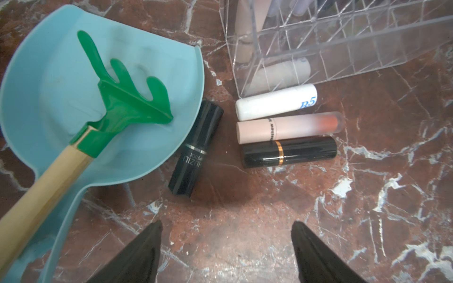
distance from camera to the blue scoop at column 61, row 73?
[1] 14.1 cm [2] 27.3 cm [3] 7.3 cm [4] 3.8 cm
[1]
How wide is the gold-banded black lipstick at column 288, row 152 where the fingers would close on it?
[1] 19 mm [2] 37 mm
[1]
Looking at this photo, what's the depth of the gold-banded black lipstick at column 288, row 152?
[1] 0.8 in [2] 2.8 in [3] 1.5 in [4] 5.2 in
[4]
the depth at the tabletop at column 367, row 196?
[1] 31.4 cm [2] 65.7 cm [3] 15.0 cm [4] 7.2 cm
[3]
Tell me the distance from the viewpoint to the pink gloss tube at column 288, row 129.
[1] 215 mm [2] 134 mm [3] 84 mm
[2]
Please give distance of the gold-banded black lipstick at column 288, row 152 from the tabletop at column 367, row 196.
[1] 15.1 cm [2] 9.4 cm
[2]
